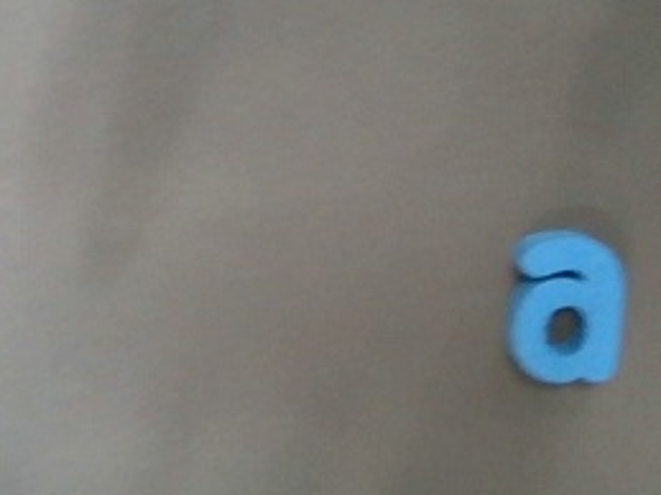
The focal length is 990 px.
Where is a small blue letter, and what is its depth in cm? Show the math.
Location: (570, 274)
Opposite edges: (566, 230), (566, 381)
Span in the image = 381 - 230 = 151 px
Physical span ≈ 3.3 cm
Depth = focal length · physical span / span in the image = 990 · 3.3 / 151 = 21.6 cm
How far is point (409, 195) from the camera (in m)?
0.216
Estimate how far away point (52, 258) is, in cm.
21.6
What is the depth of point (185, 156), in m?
0.213
